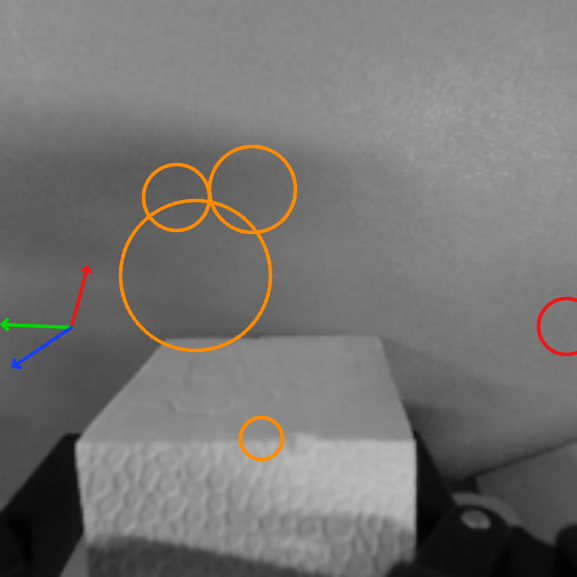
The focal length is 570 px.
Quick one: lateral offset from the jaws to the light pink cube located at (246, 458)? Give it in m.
right 0.004

